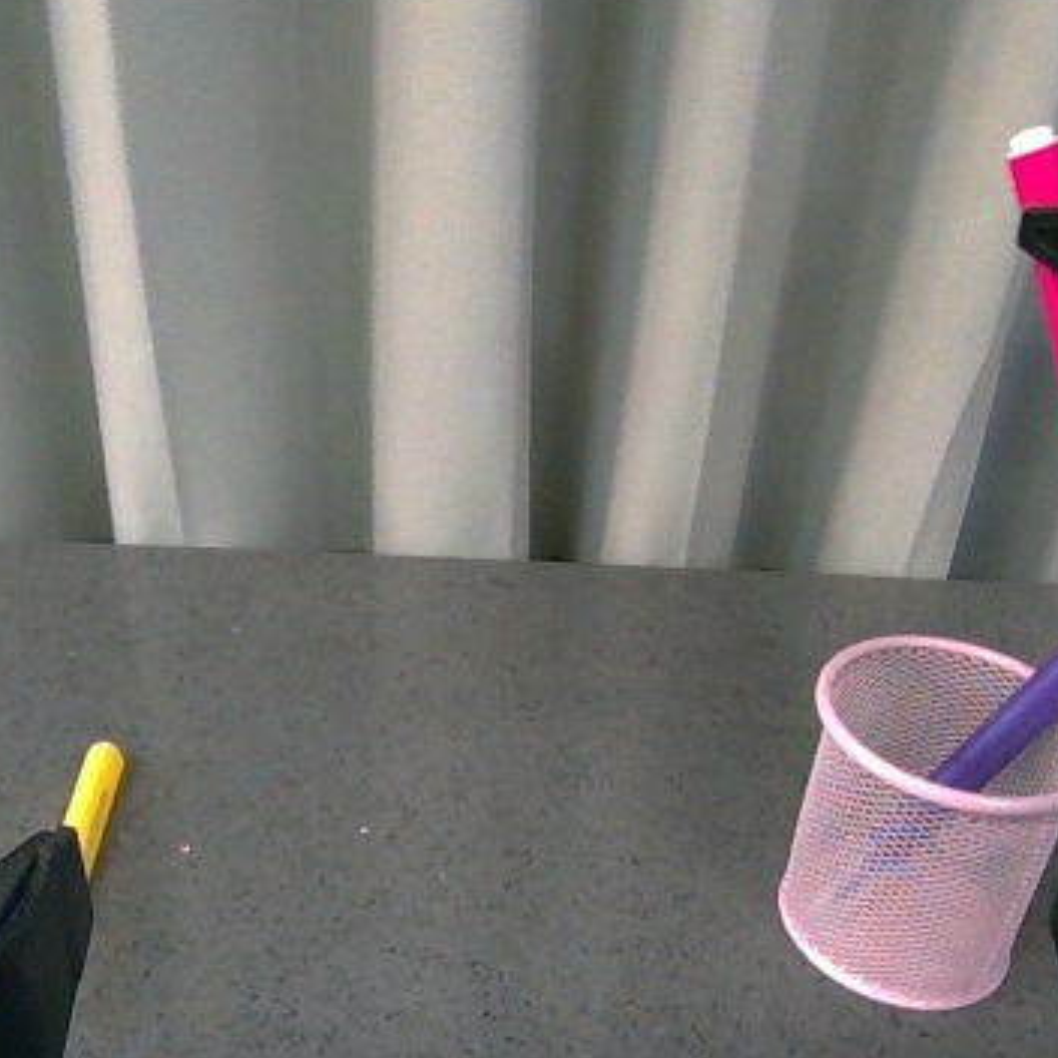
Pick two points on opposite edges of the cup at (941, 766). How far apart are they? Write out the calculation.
Actual size ≈ 12.6 cm
Edge pixels: (836, 977), (999, 652)
Apparent size = √((999 - 836)² + (977 - 652)²) = 364 px
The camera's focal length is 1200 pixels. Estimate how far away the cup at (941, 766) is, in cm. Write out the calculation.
Depth = focal length × actual size / apparent size = 1200 × 12.6 / 364 = 41.5 cm
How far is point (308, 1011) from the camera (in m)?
0.40
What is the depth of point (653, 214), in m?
0.58
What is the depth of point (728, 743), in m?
0.53
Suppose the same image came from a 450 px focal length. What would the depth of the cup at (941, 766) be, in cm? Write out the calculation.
Depth = focal length × actual size / apparent size = 450 × 12.6 / 364 = 15.6 cm
